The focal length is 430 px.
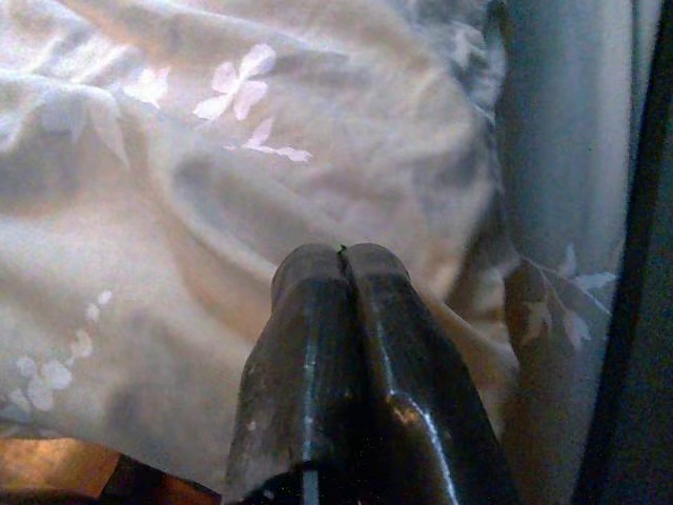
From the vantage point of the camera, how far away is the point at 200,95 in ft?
0.57

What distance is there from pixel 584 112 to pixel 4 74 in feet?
1.13

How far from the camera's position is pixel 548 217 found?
0.893 feet

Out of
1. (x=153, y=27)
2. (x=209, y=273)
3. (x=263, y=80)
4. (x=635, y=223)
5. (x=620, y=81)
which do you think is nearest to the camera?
(x=209, y=273)

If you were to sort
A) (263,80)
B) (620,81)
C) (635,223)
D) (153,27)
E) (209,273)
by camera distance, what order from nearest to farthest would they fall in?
(209,273) < (263,80) < (153,27) < (635,223) < (620,81)

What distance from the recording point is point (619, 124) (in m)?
0.29

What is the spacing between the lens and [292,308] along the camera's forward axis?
0.07 m

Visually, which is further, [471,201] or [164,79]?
[164,79]

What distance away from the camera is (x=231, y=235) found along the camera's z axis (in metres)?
0.14

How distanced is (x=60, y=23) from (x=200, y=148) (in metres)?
0.14

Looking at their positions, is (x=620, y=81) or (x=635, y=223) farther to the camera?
(x=620, y=81)

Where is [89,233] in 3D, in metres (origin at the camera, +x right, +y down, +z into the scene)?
(-0.094, -0.006, 0.160)

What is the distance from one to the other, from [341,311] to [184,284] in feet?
0.32

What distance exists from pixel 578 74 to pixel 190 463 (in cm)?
34.0

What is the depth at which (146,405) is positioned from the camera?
15.0 centimetres

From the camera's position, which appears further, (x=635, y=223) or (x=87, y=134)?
(x=635, y=223)

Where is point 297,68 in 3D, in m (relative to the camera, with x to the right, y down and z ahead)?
(-0.016, -0.073, 0.170)

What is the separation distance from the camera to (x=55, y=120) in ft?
0.58

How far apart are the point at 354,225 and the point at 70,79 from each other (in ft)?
0.52

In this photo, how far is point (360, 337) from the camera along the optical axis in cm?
6.6

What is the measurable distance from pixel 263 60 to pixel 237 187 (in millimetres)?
62

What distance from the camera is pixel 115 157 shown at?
0.17 m

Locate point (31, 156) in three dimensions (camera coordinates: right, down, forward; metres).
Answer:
(-0.129, -0.039, 0.176)
